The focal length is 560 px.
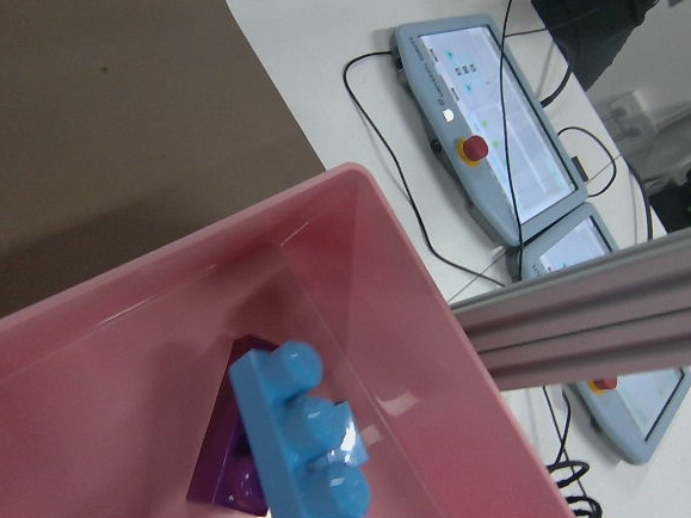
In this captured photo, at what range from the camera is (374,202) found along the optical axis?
274 millimetres

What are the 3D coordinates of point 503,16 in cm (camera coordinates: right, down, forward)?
(20.1, -31.0, 71.4)

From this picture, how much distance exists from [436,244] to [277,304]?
0.954ft

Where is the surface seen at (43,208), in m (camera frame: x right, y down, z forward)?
(-0.165, -0.028, 0.301)

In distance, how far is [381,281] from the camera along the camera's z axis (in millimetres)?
297

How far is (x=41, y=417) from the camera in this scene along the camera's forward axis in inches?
10.37

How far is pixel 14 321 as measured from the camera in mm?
177

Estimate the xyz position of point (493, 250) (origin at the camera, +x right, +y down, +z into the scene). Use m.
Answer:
(0.169, -0.010, 0.636)

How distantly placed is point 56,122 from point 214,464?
21.2 centimetres

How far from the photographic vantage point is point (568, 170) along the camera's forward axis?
26.90 inches

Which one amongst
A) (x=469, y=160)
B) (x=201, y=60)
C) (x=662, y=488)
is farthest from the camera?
(x=662, y=488)

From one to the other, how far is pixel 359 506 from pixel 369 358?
0.153 metres

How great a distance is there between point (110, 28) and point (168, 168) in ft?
0.322

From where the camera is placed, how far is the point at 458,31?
65.9cm

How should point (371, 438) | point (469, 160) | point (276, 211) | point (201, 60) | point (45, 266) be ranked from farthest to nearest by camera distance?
point (469, 160) → point (201, 60) → point (371, 438) → point (45, 266) → point (276, 211)

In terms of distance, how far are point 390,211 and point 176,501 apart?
0.600 ft

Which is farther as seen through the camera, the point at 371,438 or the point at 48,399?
the point at 371,438

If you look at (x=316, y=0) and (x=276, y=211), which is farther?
(x=316, y=0)

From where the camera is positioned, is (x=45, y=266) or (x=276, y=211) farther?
(x=45, y=266)

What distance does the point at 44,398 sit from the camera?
10.49 inches

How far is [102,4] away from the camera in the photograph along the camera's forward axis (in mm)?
352

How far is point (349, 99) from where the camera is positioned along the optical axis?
58.2 cm

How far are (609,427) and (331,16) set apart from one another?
52.5 centimetres
